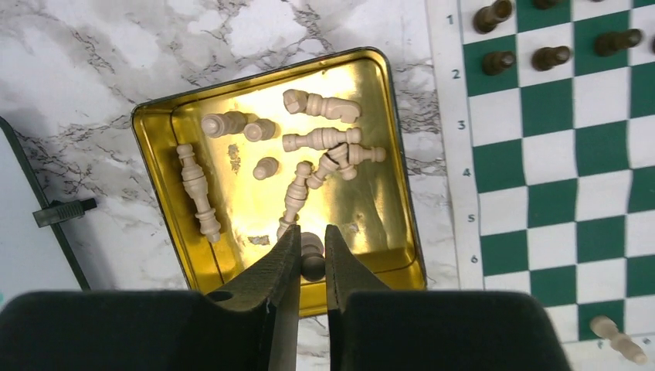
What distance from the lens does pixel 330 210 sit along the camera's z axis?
273mm

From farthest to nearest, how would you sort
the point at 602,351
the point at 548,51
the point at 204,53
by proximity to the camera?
the point at 602,351 > the point at 204,53 > the point at 548,51

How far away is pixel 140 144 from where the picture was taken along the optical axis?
0.218 meters

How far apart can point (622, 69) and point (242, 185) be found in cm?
29.1

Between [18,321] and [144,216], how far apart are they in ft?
0.949

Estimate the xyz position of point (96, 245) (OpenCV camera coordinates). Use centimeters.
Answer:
(-21.3, 5.1, 30.1)

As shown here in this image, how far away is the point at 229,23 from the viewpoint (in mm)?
247

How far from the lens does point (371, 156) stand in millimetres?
247

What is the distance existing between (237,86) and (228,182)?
82mm

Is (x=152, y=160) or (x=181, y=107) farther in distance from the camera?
(x=181, y=107)

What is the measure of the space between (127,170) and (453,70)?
0.895 feet

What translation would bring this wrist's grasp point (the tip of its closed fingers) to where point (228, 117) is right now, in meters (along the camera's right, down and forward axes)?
(-0.063, -0.068, 0.081)

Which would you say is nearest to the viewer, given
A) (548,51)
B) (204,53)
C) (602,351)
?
(548,51)

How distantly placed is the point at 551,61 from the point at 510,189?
94 mm

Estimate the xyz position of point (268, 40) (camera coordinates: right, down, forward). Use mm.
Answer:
(-46, -110, 248)

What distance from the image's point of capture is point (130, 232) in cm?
29.5

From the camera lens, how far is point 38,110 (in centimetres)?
27.4

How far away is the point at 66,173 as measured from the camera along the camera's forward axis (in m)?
0.286

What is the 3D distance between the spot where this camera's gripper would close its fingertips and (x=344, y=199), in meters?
0.122

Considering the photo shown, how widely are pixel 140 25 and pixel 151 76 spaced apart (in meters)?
0.037

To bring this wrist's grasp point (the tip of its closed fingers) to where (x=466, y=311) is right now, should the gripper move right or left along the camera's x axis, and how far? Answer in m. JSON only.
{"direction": "right", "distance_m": 0.021}

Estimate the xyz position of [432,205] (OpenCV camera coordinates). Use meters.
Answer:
(0.082, 0.013, 0.268)

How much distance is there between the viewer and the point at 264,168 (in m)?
0.244

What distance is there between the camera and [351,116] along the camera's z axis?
240 mm

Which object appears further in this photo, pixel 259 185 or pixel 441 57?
pixel 259 185

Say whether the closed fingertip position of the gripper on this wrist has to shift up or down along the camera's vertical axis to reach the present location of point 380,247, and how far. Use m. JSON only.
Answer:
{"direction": "down", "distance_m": 0.030}
